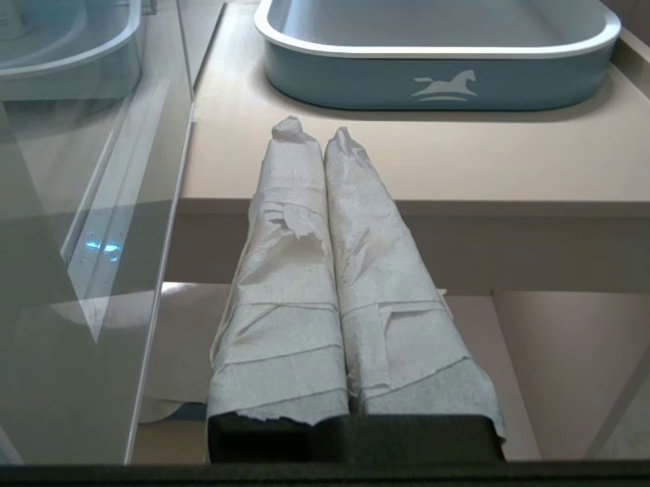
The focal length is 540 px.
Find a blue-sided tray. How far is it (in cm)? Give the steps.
Location: (438, 78)
Edge pixels: (257, 30), (621, 30)
Span in the image = 621 − 257 = 364 px
True span ≈ 33.3 cm
Distance = focal length × true span ÷ span in the image = 540 × 33.3 ÷ 364 = 49.4 cm
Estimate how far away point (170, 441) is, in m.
0.769
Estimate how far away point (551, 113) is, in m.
0.487
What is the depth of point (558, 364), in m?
0.694
